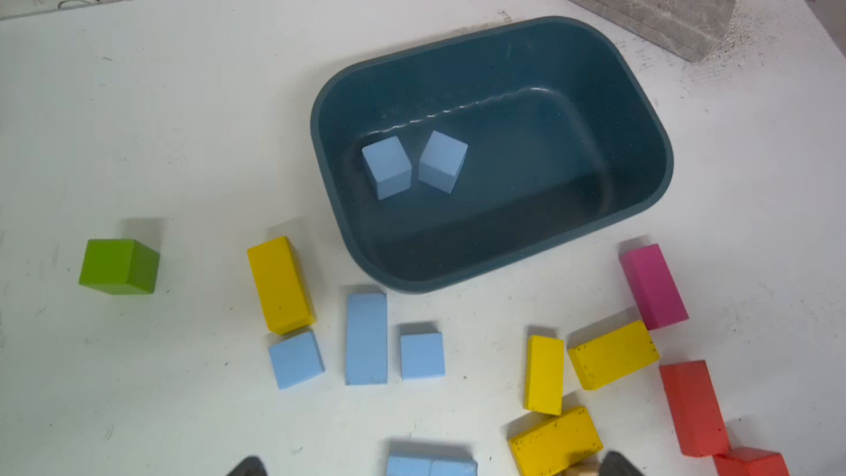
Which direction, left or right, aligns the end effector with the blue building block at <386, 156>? left
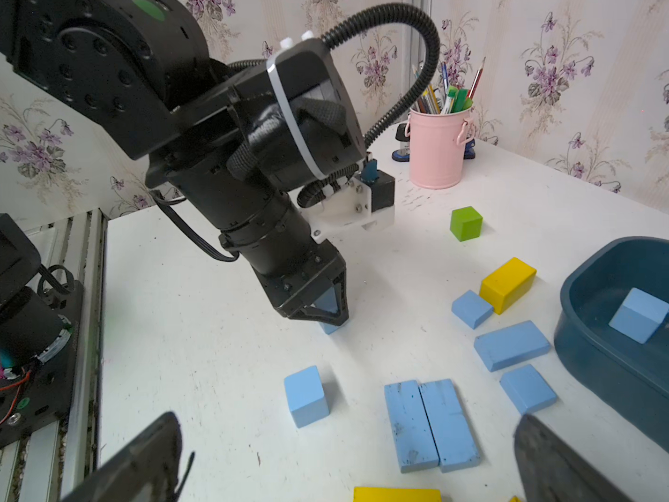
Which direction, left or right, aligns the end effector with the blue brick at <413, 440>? right
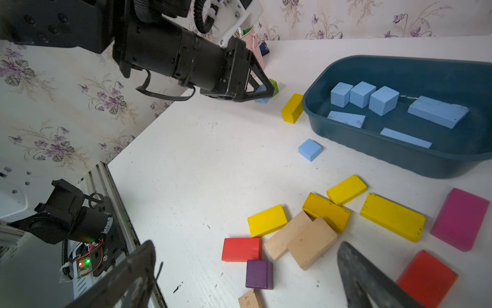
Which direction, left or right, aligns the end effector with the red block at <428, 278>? right
